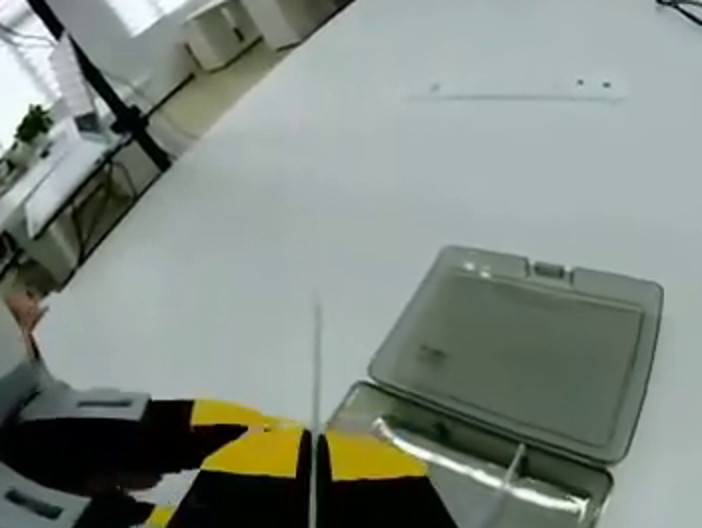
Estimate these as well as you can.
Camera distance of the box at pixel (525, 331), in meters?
From the lens, the box at pixel (525, 331) is about 0.246m away.
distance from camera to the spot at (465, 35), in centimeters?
The depth of the spot at (465, 35) is 60.6cm.
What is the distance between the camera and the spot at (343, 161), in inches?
The camera sees the spot at (343, 161) at a depth of 19.6in.
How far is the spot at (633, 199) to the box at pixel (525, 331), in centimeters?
In the real scene, the spot at (633, 199) and the box at pixel (525, 331) are separated by 16.3cm, point to point.
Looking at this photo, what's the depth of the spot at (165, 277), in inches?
Seen from the camera, the spot at (165, 277) lies at a depth of 19.8in.
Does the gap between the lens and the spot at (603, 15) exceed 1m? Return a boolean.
False
